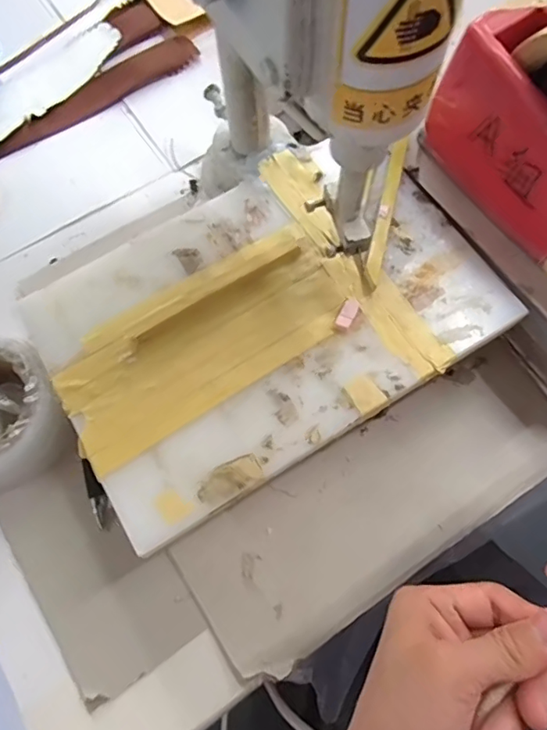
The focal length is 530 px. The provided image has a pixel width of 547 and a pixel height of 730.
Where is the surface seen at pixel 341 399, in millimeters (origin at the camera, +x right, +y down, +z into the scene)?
(44, 23, 340)

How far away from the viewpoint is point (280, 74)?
20.8cm

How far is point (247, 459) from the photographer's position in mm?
331

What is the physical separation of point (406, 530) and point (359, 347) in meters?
0.13

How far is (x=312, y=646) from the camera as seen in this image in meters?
0.35

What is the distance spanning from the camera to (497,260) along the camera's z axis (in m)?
0.37

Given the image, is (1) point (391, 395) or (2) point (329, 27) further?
(1) point (391, 395)

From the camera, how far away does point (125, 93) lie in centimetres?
50.4

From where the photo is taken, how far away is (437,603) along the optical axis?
27.6cm

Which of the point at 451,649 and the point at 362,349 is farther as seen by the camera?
the point at 362,349

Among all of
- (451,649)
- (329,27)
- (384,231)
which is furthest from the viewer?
(384,231)

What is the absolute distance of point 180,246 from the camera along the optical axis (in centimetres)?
38.3

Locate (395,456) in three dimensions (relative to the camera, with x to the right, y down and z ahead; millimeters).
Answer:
(90, 68, 390)

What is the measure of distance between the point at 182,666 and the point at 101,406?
0.583ft

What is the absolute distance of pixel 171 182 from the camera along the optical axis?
478 millimetres

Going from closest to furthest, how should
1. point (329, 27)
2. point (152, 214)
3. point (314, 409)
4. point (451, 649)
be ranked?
point (329, 27)
point (451, 649)
point (314, 409)
point (152, 214)

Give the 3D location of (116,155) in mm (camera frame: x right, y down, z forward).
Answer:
(-146, -194, 487)

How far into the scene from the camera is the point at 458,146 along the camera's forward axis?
36.8cm

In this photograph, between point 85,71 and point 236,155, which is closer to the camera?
point 236,155

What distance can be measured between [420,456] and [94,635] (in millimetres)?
258

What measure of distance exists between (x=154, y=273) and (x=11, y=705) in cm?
30.0

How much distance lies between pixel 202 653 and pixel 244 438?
14.7cm

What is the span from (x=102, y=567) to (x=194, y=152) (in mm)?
360
